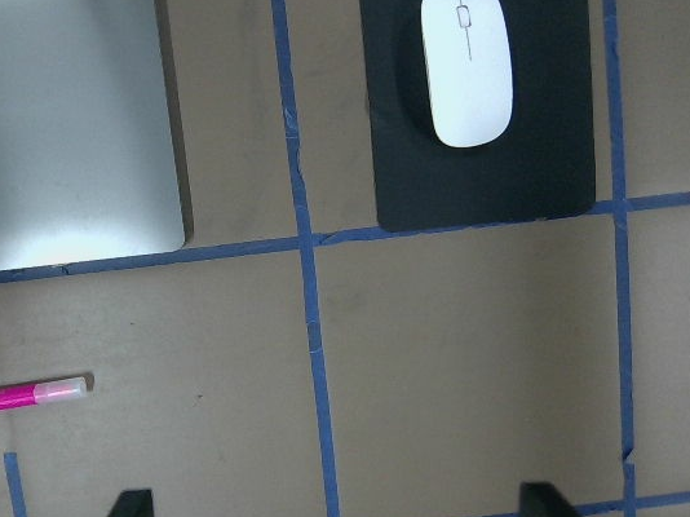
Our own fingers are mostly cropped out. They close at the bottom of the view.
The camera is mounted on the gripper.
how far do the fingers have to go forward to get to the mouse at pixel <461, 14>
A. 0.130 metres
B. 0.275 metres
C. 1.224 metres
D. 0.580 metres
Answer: B.
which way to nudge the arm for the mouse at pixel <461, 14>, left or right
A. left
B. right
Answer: B.
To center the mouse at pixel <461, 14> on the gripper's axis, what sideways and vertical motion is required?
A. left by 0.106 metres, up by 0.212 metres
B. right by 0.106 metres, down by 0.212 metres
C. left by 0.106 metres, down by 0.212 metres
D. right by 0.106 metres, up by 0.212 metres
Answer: D.
